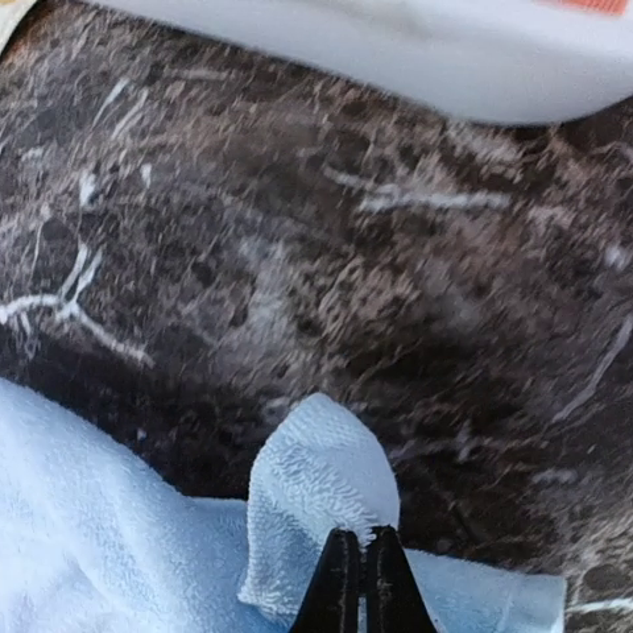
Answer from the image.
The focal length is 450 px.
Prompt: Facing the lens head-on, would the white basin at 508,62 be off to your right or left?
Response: Left

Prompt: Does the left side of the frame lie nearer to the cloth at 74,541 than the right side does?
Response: Yes

